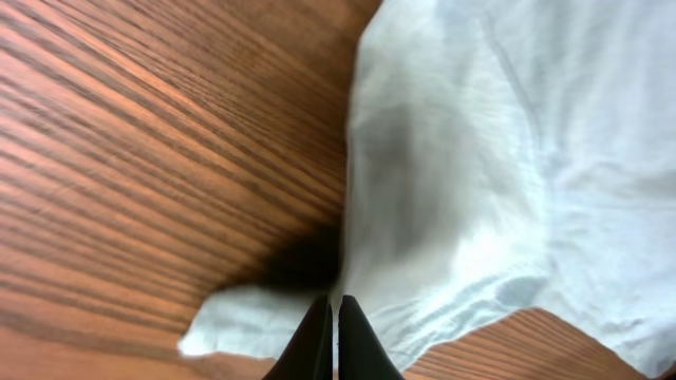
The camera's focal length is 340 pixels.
**Question:** How far away does the spot at pixel (69, 84) sit from the point where this was shot?
Options: 4.9 centimetres | 9.5 centimetres | 18.4 centimetres
**Answer:** 9.5 centimetres

**Question:** If I'm looking through this camera, how far away is the spot at pixel (105, 215)?
Options: 11.8 centimetres | 7.0 centimetres | 4.2 centimetres | 19.9 centimetres
**Answer:** 11.8 centimetres

**Question:** please estimate depth for the spot at pixel (49, 42)
Options: 8.8 centimetres | 14.8 centimetres
**Answer:** 8.8 centimetres

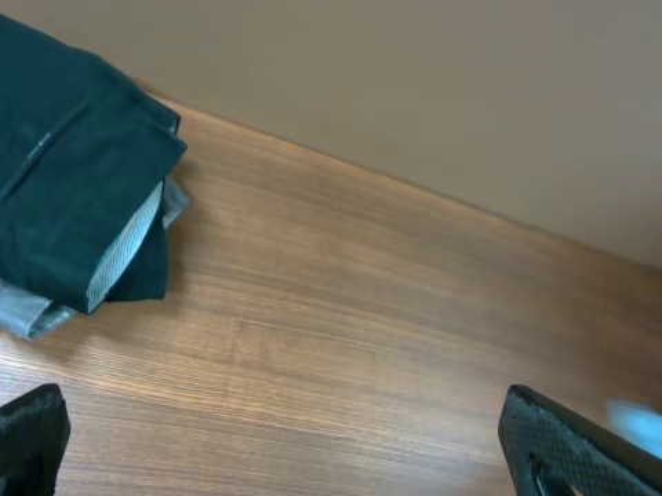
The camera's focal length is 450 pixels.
**Question:** How far away does the spot at pixel (334, 407) sit from the point where this was shot?
Options: 48.8 centimetres | 89.4 centimetres
**Answer:** 48.8 centimetres

**Question:** If I'm looking through this camera, how far away is the spot at pixel (283, 251)?
Options: 11.7 centimetres | 19.6 centimetres | 32.8 centimetres | 55.1 centimetres
**Answer:** 55.1 centimetres

**Question:** please estimate depth for the spot at pixel (537, 124)
Options: 36.4 centimetres | 58.9 centimetres
**Answer:** 58.9 centimetres

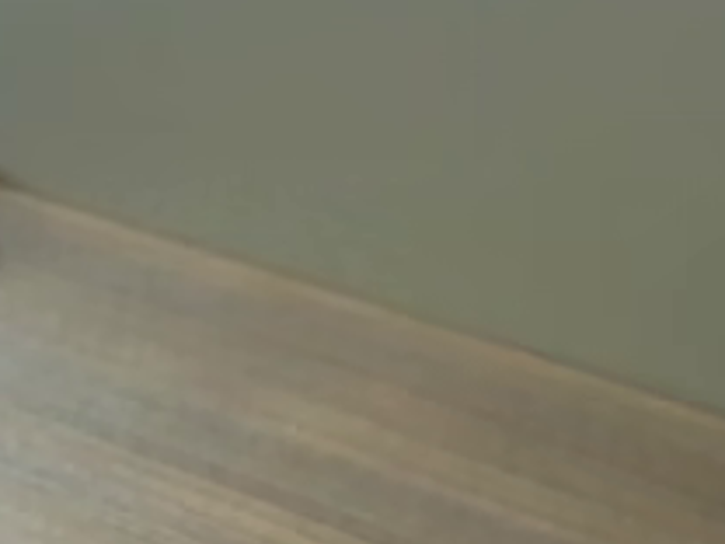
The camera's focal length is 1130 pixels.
**Question:** How far away does the spot at pixel (186, 448) sit from the point where this was shot?
Options: 34.8 centimetres | 50.0 centimetres
**Answer:** 50.0 centimetres

**Question:** If I'm looking through this camera, how far away is the spot at pixel (709, 441)?
Options: 15.5 centimetres | 29.9 centimetres | 57.5 centimetres | 8.1 centimetres
**Answer:** 57.5 centimetres

**Question:** please estimate depth for the spot at pixel (95, 78)
Options: 104.4 centimetres | 72.5 centimetres
**Answer:** 72.5 centimetres

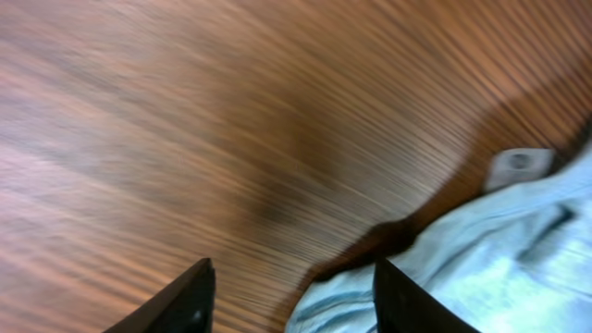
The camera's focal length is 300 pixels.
**Question:** How far away does the spot at pixel (540, 145) sit from the point where this was shot?
Options: 12.2 centimetres | 19.8 centimetres | 7.6 centimetres
**Answer:** 12.2 centimetres

**Question:** If I'm looking through this camera, how far away is the spot at pixel (456, 154)?
Options: 11.6 centimetres | 7.1 centimetres
**Answer:** 11.6 centimetres

**Question:** please estimate depth for the spot at pixel (492, 313)
Options: 14.8 centimetres | 4.0 centimetres | 6.2 centimetres | 9.6 centimetres
**Answer:** 14.8 centimetres

